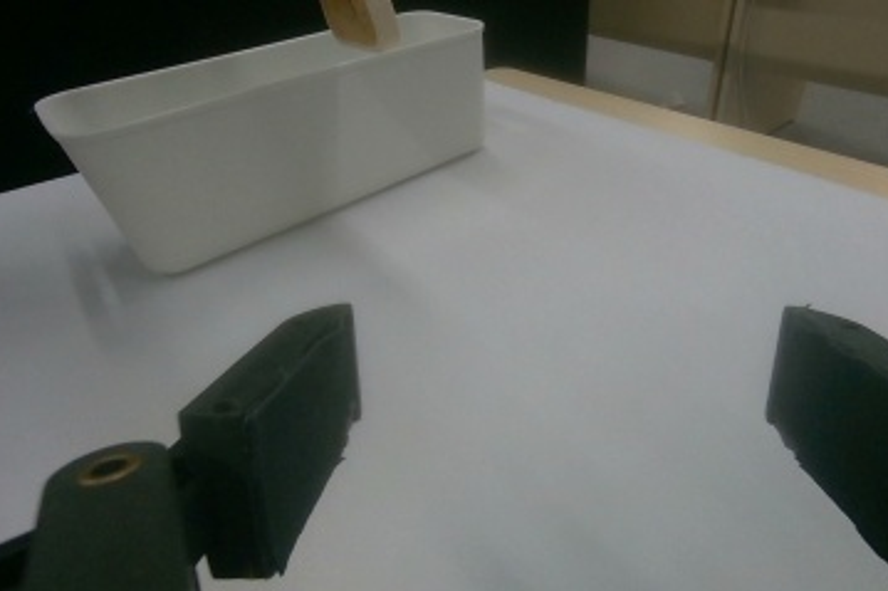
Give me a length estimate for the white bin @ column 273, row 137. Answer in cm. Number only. 25.9
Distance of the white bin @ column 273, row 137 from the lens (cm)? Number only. 32.5
